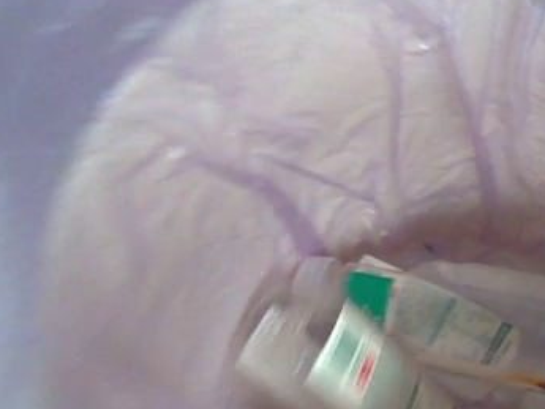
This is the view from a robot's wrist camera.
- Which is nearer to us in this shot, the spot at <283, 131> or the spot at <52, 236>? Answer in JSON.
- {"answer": "spot at <52, 236>"}
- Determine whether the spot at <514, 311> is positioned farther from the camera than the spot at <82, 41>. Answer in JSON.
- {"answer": true}
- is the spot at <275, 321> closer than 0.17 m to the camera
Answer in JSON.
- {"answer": false}
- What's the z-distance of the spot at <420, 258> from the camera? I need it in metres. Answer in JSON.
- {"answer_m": 0.412}
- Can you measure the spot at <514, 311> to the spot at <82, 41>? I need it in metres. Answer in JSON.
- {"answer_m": 0.290}
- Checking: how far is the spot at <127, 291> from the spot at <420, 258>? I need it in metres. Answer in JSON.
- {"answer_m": 0.246}
